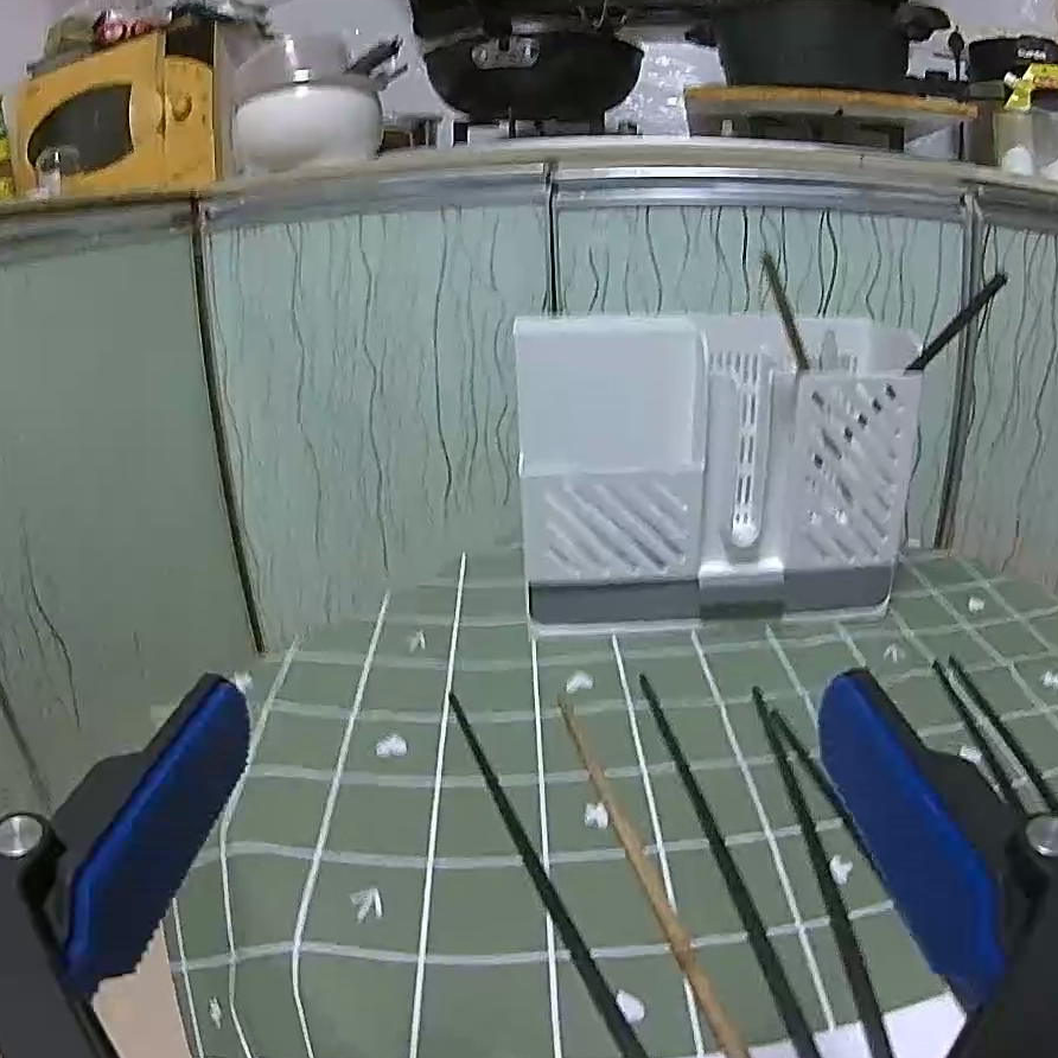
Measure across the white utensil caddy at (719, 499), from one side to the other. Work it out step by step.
Real size: about 18.7 cm
Opposite edges: (716, 317), (722, 612)
Apparent size = sqrt((722 - 716)^2 + (612 - 317)^2) = 295 px
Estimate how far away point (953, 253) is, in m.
0.645
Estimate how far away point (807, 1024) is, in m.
0.193
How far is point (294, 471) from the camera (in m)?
0.908
